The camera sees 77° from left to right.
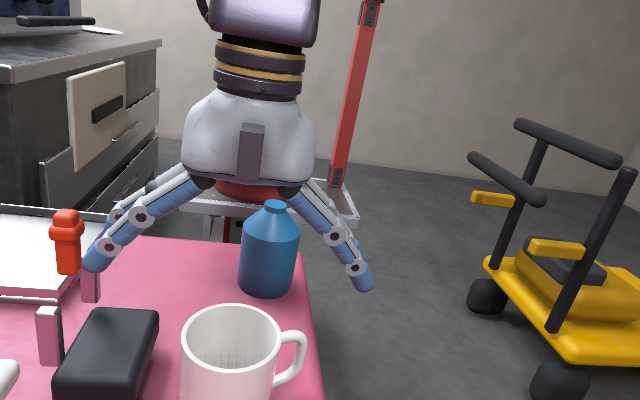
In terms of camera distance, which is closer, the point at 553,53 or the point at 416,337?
the point at 416,337

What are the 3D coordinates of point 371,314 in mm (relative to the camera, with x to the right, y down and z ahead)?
(229, 510, 1808)

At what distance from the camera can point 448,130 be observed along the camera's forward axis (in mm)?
3917

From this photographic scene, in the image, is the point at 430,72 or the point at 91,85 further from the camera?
the point at 430,72

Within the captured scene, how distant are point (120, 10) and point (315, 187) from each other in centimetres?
356.4

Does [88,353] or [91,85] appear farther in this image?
[91,85]

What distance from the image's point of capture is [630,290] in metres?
1.492

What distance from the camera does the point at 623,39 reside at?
376.7 centimetres

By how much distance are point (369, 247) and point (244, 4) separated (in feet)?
7.262

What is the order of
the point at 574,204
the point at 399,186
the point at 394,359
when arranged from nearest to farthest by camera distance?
the point at 394,359, the point at 399,186, the point at 574,204

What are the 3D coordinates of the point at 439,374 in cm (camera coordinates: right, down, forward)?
(45.4, 66.3, 154.4)

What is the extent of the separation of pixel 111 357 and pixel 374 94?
3.566m

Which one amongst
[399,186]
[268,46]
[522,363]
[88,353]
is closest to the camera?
[268,46]

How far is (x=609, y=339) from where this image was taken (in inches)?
56.17

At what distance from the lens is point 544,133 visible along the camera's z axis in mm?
1402

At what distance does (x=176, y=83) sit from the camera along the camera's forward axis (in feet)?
11.294

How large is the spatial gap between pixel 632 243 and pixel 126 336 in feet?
12.829

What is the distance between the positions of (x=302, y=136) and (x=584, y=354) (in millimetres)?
1508

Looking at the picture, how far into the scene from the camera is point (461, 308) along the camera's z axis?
197.5cm

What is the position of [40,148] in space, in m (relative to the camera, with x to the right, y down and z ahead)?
(-0.836, -0.154, 1.215)

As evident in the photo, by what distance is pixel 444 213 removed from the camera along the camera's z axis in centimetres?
311.1

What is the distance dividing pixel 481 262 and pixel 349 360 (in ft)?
4.254

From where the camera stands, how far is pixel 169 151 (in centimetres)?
330.3
